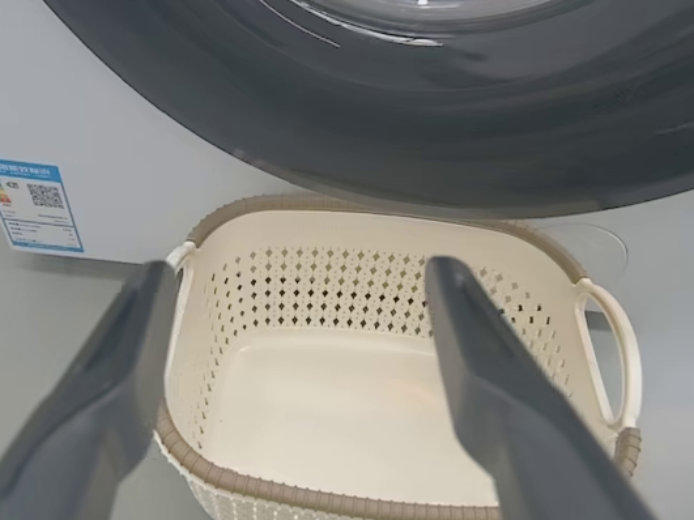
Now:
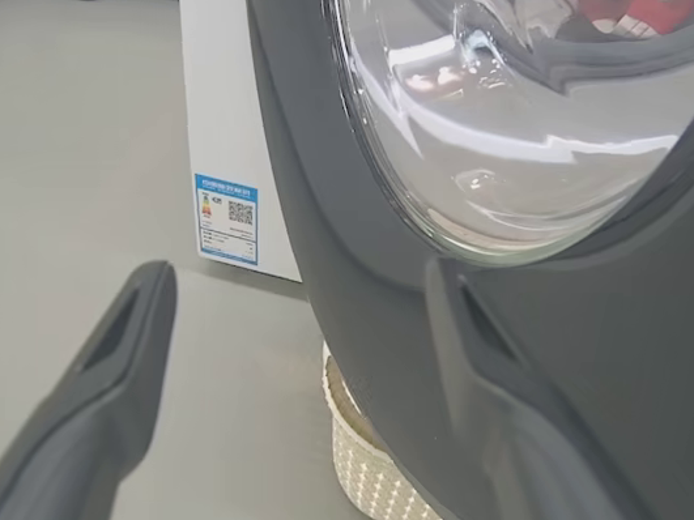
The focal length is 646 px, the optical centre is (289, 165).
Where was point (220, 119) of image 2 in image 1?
out of view
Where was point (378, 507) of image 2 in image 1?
out of view
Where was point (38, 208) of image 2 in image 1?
out of view
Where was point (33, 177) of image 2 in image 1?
out of view
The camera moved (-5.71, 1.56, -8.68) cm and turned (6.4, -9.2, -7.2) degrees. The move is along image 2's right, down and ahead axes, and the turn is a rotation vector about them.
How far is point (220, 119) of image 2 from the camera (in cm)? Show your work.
In image 1: out of view, so can't triangulate
Depth ≈ 50.5 cm
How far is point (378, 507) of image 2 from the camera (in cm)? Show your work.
In image 1: out of view, so can't triangulate
Depth ≈ 41.4 cm
